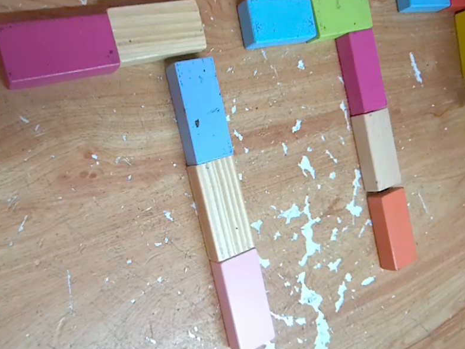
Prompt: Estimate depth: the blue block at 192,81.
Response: 24.7 cm

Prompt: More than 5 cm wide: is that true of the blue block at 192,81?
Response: no

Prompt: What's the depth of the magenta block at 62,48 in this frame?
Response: 21.2 cm

